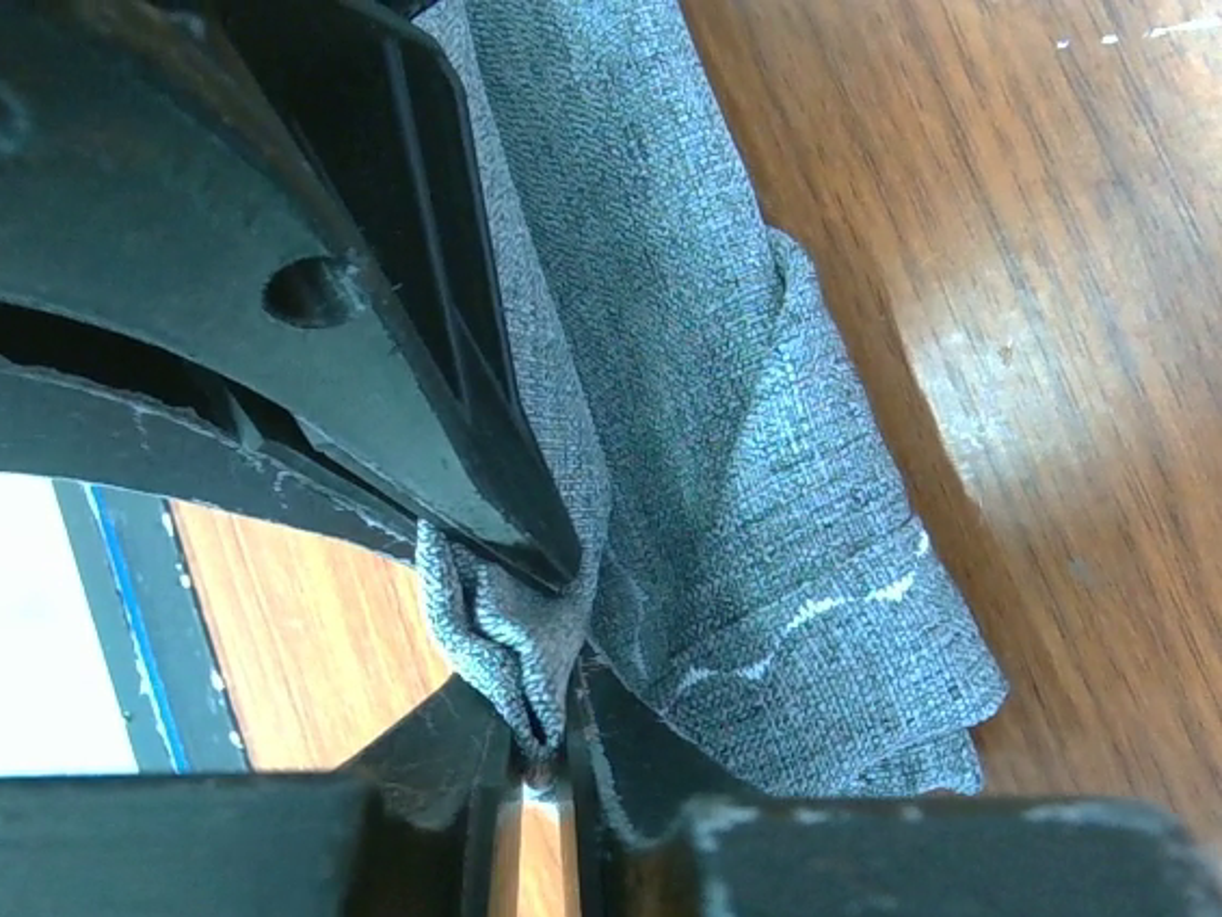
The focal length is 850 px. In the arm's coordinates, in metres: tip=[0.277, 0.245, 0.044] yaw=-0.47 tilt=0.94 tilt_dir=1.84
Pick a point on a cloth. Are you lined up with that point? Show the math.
Cloth: at (762, 589)
Going straight down, the gripper lands at: (655, 591)
Error right in the image ~ 0.036 m
Error up in the image ~ 0.014 m
Image right, in the arm's axes = (cos(yaw), sin(yaw)) = (cos(-0.47), sin(-0.47)) = (0.892, -0.453)
Image up, in the arm's axes = (-sin(yaw), cos(yaw)) = (0.453, 0.892)
Move = error right * image right + error up * image up = 0.036 * (0.892, -0.453) + 0.014 * (0.453, 0.892) = (0.038, -0.004) m
Goal = tip + move = (0.277, 0.245) + (0.038, -0.004) = (0.315, 0.241) m
Distance to move = sqrt(0.038**2 + (-0.004)**2) = 0.038 m
Lined up (within 0.02 m)? 0.038 >= 0.02, so no
